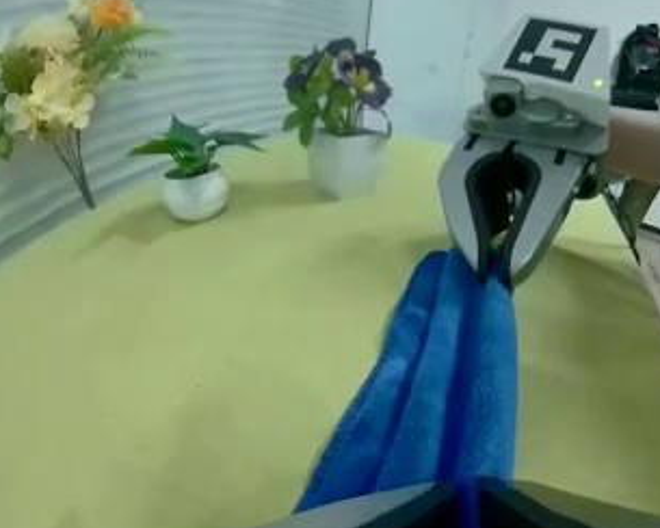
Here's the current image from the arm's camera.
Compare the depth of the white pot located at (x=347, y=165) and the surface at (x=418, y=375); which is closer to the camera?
the surface at (x=418, y=375)
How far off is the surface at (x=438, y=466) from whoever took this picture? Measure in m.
0.109 m
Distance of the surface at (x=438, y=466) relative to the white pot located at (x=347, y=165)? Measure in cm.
29.7 cm
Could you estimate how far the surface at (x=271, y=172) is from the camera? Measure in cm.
45.1 cm
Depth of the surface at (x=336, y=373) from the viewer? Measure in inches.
6.5 in
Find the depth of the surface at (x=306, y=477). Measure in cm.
11.9 cm
